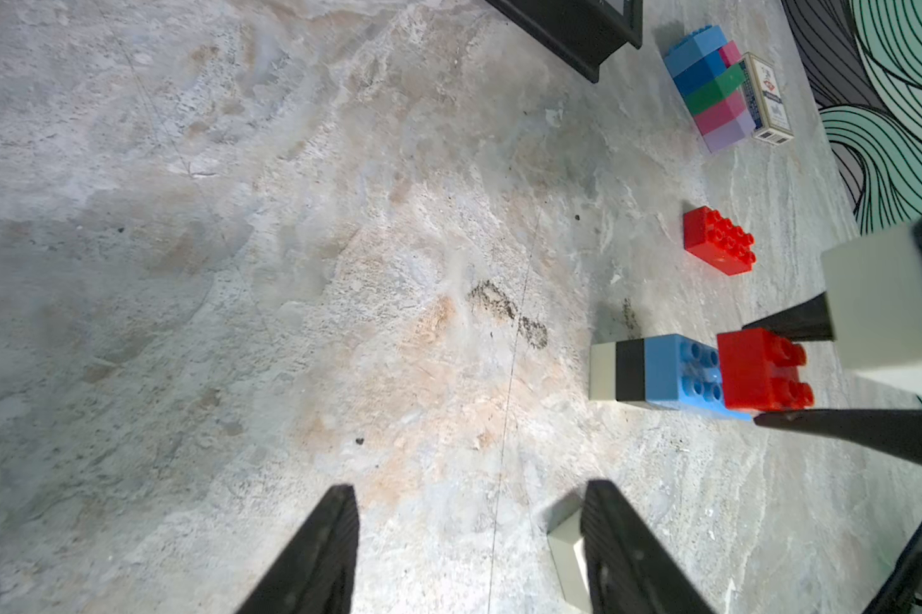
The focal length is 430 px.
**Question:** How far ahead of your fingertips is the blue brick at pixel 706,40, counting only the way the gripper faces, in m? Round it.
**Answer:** About 0.37 meters, forward only.

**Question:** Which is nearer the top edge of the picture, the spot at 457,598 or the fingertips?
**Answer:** The fingertips are closer to the top edge than the spot at 457,598.

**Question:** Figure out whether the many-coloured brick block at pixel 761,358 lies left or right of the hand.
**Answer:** Right, I think.

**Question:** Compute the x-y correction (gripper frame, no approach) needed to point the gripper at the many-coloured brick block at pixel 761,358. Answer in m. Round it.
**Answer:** Move 0.14 meters to the right and 0.04 meters down.

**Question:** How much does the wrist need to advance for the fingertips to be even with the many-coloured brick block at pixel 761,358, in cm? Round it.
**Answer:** 10 centimeters from the fingertips.

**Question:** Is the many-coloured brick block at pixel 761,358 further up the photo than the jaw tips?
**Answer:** Yes.

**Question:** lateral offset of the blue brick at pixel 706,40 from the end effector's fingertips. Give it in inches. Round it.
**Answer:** Approximately 9 inches to the right.

